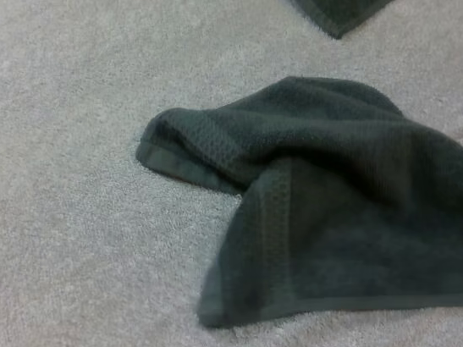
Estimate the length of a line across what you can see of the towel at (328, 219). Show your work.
Real size ≈ 18.4 cm
Edges: (316, 78), (336, 310)
Size in the image = √((336 − 316)² + (310 − 78)²) = 233 px
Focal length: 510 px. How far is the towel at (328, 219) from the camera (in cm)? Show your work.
Distance from the camera = focal length × real size ÷ size in the image = 510 × 18.4 ÷ 233 = 40.3 cm
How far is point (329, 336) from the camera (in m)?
0.346
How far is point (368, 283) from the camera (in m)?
0.363
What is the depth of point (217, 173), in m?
0.367
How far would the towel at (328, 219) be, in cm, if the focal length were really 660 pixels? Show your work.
Distance from the camera = focal length × real size ÷ size in the image = 660 × 18.4 ÷ 233 = 52.1 cm
